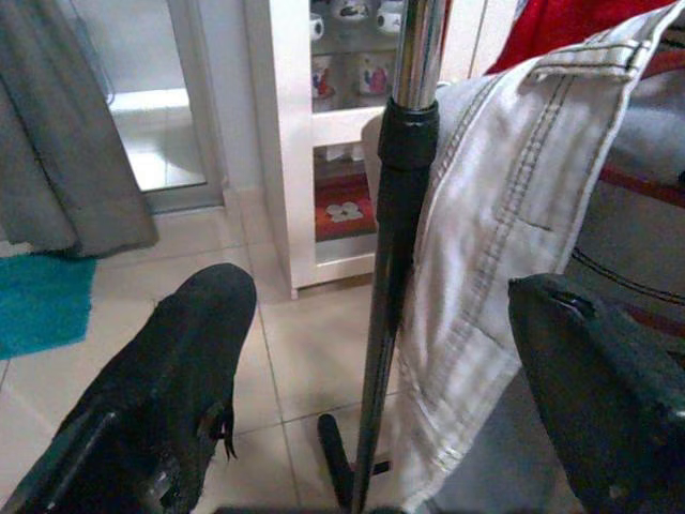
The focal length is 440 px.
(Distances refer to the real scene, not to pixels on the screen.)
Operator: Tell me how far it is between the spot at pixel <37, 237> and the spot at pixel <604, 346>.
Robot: Around 114.4 centimeters.
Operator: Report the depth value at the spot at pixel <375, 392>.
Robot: Depth: 41.5 centimeters.
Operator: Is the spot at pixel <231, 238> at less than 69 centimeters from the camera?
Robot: No.
